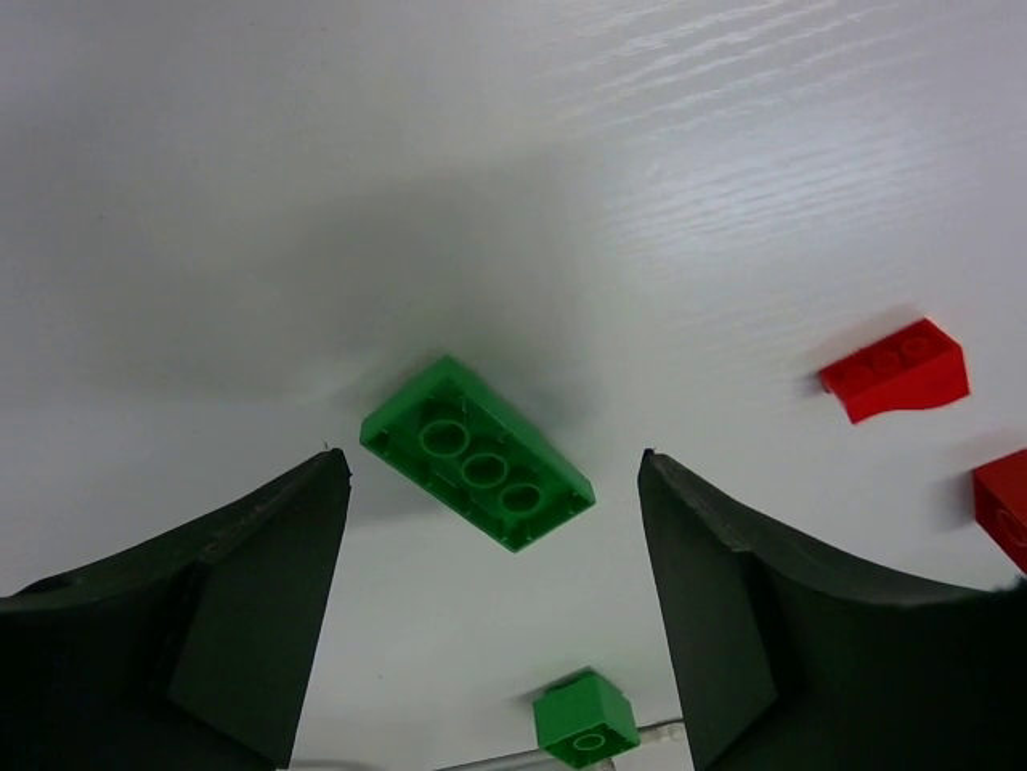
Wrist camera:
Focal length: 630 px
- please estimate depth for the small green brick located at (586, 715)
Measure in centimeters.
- 24.9 centimeters from the camera.
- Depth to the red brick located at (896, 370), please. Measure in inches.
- I'd say 6.6 inches.
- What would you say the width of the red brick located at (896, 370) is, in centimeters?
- I'd put it at 2.1 centimeters.
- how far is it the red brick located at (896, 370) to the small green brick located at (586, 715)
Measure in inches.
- It's about 6.9 inches.
